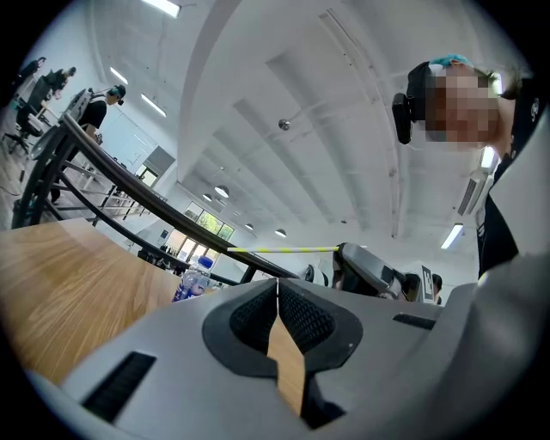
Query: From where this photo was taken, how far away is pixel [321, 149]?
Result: About 2.85 m.
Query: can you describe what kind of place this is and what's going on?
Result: it's a big indoor room with a high white ceiling and bright lights, seen through a wide fisheye lens. a gripper is in the foreground, and a person with a blurred-out face is on the right. a few other people are farther back on the left.
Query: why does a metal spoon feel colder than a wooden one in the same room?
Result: metal conducts heat away from your hand faster than wood does.
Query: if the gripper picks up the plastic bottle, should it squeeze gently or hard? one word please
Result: gently
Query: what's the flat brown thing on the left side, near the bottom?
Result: it's a tabletop with a wood grain look.
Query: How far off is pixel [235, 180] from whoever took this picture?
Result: Estimated at 5.37 m.
